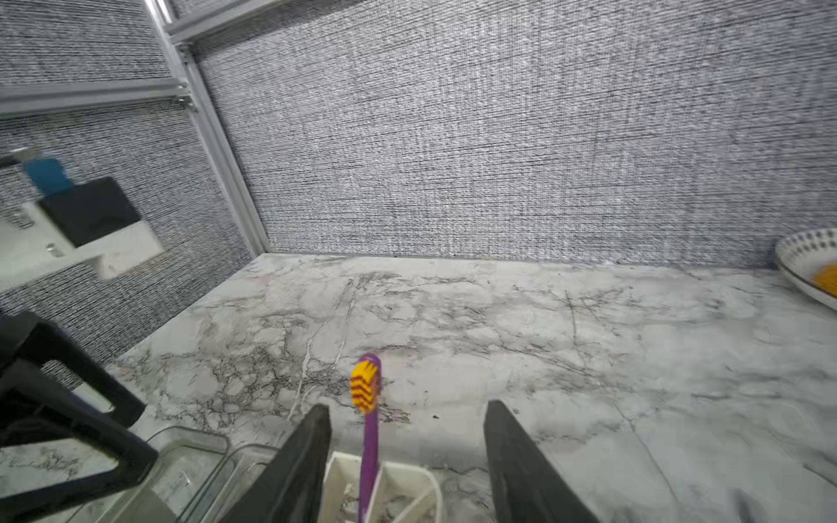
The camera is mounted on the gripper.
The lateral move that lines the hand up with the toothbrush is 2.3 cm to the left.
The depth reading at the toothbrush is 15.2 cm.
